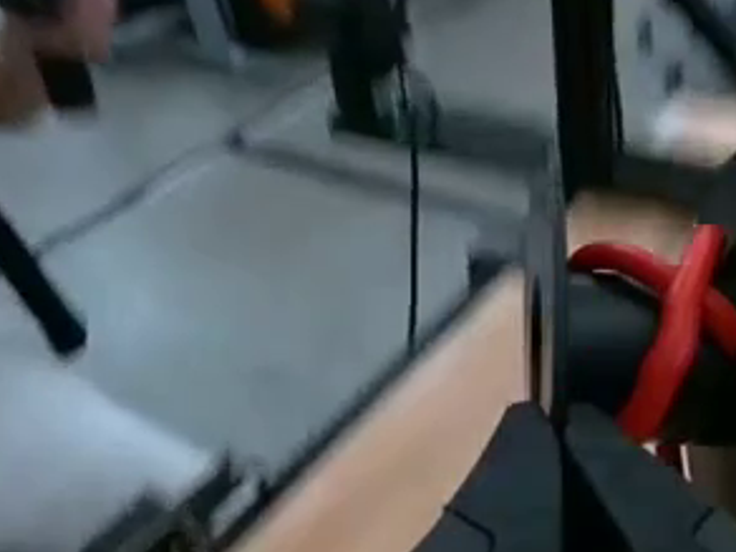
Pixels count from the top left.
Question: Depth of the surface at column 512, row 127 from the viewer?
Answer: 0.734 m

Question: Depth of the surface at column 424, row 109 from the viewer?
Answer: 0.777 m

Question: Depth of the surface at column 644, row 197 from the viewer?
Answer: 0.617 m

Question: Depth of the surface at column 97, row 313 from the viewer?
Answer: 2.114 m

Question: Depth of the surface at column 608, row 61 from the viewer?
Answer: 0.581 m

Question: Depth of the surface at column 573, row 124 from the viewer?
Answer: 0.618 m

